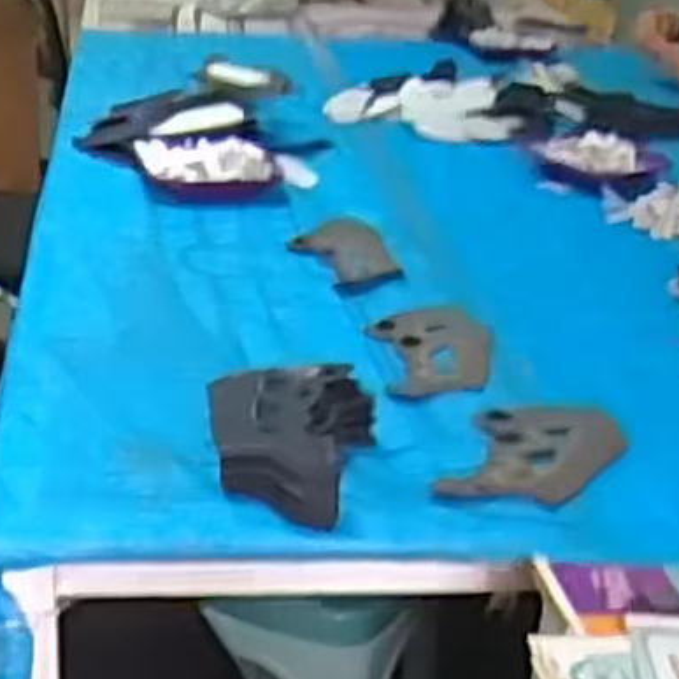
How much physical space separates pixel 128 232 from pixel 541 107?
2.308 ft

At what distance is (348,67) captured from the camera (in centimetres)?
237.1

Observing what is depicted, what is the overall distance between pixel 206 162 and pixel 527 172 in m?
0.437

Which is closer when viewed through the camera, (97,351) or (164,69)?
(97,351)

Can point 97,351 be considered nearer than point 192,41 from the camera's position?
Yes

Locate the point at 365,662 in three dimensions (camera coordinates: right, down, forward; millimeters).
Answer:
(28, 345, 1355)

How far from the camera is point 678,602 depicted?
886mm

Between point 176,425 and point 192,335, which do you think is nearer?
point 176,425

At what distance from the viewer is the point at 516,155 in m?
1.770

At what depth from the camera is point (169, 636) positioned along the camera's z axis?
48.78 inches

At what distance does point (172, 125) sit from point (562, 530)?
3.138ft

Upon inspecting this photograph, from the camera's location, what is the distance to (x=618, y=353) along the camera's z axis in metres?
1.219

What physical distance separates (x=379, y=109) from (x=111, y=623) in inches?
38.44

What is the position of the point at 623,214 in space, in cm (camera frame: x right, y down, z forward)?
(34.8, -15.3, 157.4)

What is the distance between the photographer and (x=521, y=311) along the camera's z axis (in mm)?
1261

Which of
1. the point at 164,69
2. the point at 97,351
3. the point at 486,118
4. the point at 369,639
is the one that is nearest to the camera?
the point at 97,351

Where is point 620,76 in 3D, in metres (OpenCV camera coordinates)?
(0.486, -0.456, 2.228)

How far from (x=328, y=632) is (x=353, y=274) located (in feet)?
1.269

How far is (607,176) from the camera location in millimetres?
1653

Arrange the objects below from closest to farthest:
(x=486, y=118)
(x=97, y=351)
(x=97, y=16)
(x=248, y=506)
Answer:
(x=248, y=506) → (x=97, y=351) → (x=486, y=118) → (x=97, y=16)

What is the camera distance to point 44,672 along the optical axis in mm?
957

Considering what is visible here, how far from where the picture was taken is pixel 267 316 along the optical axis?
129.9 cm

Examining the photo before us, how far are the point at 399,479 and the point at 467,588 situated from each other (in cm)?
9.8
